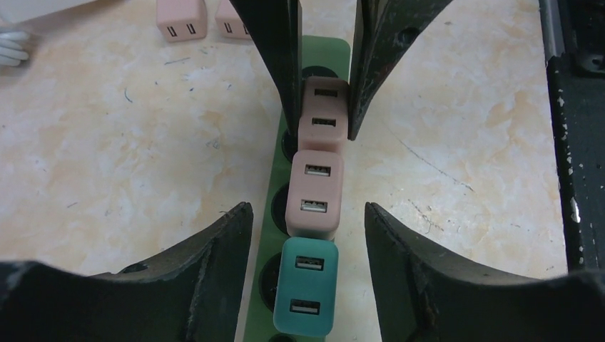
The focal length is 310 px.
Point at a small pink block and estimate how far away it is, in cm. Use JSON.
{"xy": [181, 14], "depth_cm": 27.9}
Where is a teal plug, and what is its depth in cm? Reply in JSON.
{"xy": [305, 298], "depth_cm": 13.1}
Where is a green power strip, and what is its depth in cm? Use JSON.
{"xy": [326, 51], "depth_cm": 23.7}
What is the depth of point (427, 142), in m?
0.246
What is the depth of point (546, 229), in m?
0.215
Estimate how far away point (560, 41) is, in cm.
27.8
